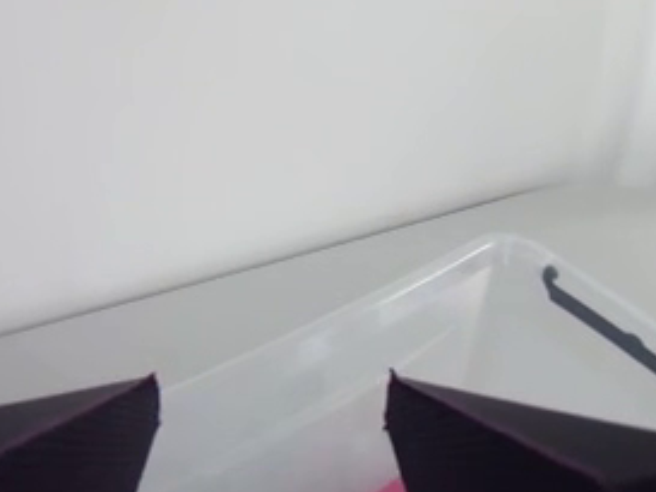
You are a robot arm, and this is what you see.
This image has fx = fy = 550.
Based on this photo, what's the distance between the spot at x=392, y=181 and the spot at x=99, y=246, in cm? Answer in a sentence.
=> The spot at x=392, y=181 and the spot at x=99, y=246 are 31.4 centimetres apart.
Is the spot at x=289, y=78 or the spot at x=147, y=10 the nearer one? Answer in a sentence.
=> Weighing the spot at x=289, y=78 against the spot at x=147, y=10 for camera distance, the nearer is the spot at x=147, y=10.
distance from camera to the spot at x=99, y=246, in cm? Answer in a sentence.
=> The spot at x=99, y=246 has a depth from the camera of 45.2 centimetres.
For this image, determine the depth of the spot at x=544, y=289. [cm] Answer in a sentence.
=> The distance between the lens and the spot at x=544, y=289 is 27.2 centimetres.
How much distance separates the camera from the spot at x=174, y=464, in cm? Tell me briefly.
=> The depth of the spot at x=174, y=464 is 19.9 centimetres.
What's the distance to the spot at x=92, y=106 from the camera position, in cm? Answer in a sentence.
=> Seen from the camera, the spot at x=92, y=106 lies at a depth of 38.6 centimetres.
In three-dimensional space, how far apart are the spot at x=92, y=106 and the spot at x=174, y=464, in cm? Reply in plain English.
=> Straight-line distance, the spot at x=92, y=106 to the spot at x=174, y=464: 29.8 centimetres.
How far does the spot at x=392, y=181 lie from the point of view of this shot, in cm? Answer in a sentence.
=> The spot at x=392, y=181 appears at a camera distance of 59.0 centimetres.
